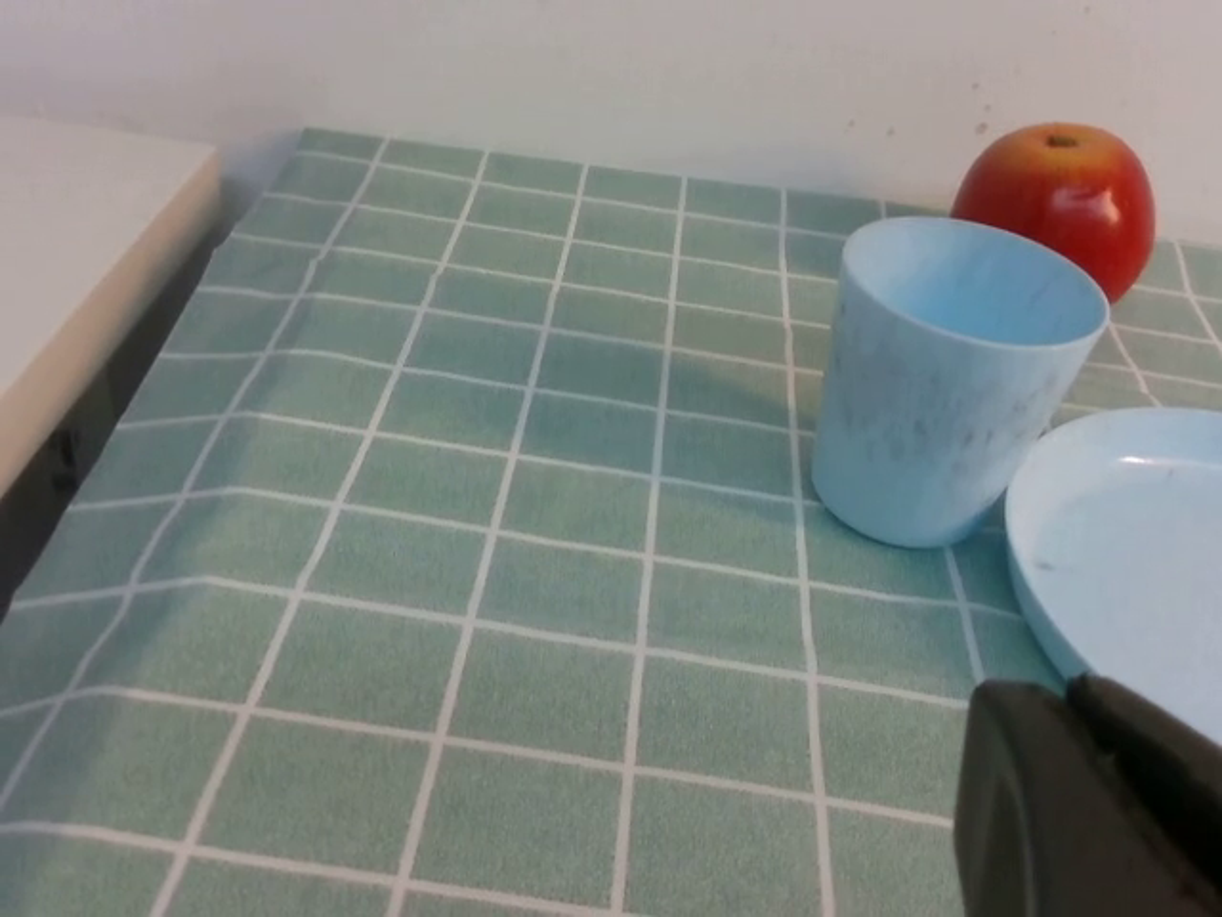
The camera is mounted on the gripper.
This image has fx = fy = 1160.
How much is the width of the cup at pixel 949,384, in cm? Approx. 7.0 cm
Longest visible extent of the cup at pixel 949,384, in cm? Approx. 10.7 cm
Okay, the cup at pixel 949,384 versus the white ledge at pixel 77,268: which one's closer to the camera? The cup
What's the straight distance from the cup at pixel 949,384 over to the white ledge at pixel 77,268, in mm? Approx. 335 mm
